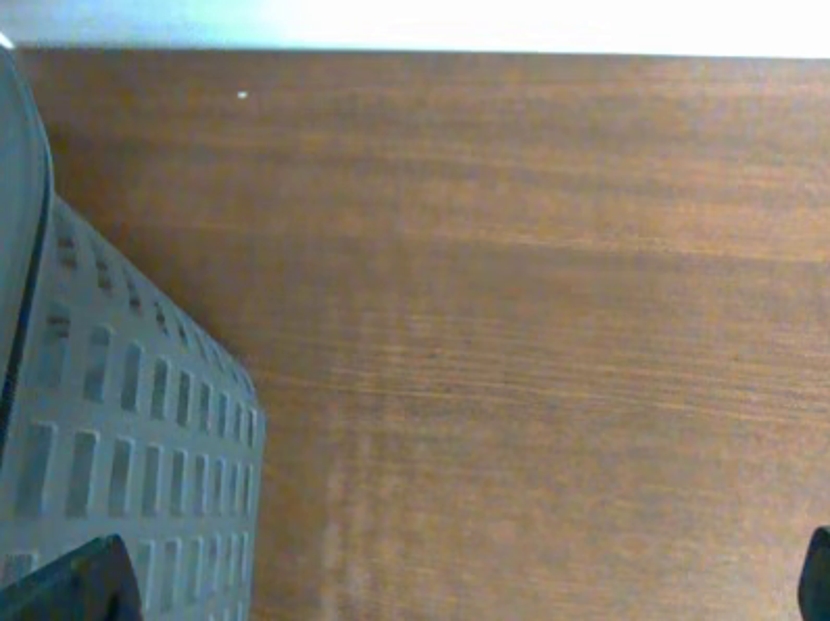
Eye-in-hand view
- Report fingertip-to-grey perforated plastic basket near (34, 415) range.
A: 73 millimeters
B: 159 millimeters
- B
